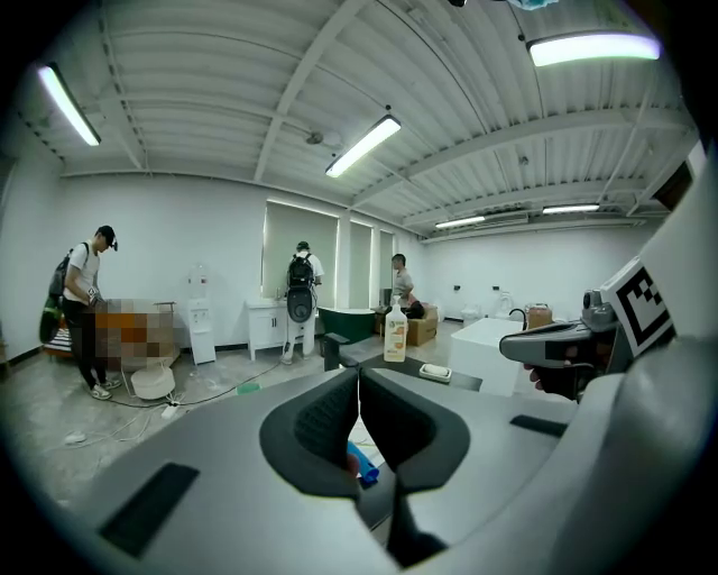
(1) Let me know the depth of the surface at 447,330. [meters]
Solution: 3.849 m.
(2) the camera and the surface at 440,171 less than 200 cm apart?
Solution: No.
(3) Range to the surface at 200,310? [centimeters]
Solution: 177.8 cm.
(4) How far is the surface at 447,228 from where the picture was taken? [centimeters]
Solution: 497.4 cm.
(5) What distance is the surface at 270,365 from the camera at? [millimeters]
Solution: 2077 mm.
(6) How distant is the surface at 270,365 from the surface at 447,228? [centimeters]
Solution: 578.6 cm.
